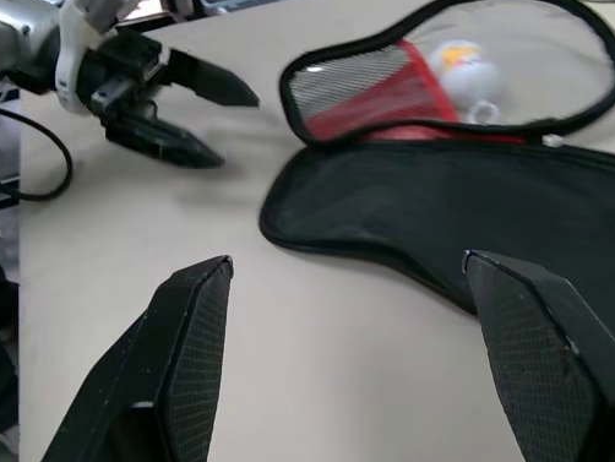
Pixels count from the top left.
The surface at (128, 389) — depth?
Somewhere near 6.2 cm.
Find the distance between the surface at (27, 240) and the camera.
I'd say 31.8 cm.
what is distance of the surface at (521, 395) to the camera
I'd say 8.0 cm.
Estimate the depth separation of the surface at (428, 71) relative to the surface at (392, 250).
The surface at (428, 71) is farther by 10.9 cm.
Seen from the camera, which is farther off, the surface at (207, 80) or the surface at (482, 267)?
The surface at (207, 80) is the more distant one.
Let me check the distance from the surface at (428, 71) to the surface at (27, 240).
Estimated: 31.6 cm.
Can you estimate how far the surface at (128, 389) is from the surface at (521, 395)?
It's about 6.1 cm.
